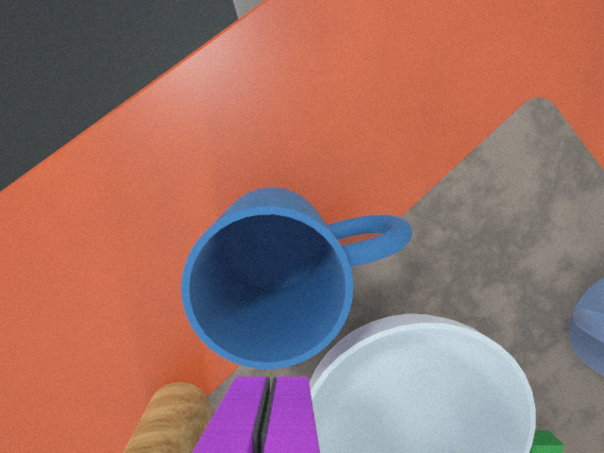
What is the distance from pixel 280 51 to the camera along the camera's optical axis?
0.20 m

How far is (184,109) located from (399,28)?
0.13 meters

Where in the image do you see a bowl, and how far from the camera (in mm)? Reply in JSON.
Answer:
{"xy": [421, 391], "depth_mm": 245}

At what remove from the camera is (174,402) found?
0.716ft

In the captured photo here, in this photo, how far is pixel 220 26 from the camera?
2.652 ft

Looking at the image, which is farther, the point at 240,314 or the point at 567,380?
the point at 567,380

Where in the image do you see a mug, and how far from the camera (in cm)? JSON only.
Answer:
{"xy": [278, 276], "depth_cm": 22.5}

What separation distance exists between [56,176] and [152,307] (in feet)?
0.31

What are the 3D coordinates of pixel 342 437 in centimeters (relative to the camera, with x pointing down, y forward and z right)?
(13.7, 23.6, 2.6)

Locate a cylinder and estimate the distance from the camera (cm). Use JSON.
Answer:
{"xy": [172, 421], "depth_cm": 20.4}

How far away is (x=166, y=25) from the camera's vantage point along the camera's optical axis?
801 mm

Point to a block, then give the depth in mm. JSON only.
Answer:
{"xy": [545, 443], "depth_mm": 250}

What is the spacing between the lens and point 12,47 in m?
0.79

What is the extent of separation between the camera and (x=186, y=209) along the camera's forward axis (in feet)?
0.71

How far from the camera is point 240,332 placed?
16.3 cm

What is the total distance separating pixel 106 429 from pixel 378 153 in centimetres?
25.2

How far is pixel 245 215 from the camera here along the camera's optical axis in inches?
5.28

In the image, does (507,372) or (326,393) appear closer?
(507,372)

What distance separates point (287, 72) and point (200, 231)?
10.6cm

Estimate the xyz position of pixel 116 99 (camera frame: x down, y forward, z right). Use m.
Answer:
(-0.287, 0.823, -0.419)
